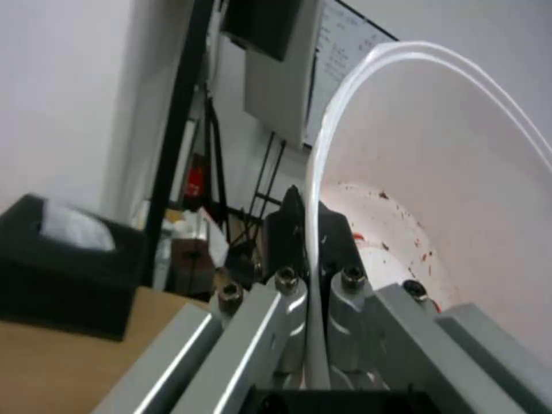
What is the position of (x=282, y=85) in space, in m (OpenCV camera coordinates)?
(0.041, -0.511, 1.546)

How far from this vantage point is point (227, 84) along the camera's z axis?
265.9 cm

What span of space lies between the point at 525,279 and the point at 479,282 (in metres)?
0.030

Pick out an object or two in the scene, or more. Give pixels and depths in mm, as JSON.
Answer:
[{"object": "black tissue box", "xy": [62, 264], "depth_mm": 403}]

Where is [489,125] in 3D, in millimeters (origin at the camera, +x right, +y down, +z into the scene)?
(170, -50, 220)

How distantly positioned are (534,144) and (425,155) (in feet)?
0.249

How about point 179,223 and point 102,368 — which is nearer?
point 102,368

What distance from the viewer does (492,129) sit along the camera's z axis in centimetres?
22.0

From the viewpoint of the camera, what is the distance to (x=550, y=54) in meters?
2.745

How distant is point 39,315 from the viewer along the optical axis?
0.416 metres

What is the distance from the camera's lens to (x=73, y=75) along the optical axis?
0.445m

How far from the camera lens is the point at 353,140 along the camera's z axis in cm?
21.8

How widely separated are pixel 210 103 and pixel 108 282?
7.603 ft

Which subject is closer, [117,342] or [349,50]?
[117,342]

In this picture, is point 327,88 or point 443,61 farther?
point 327,88

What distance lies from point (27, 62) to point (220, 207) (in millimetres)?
2213

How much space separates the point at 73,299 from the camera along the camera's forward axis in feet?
1.380

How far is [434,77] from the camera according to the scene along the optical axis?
20.5 centimetres
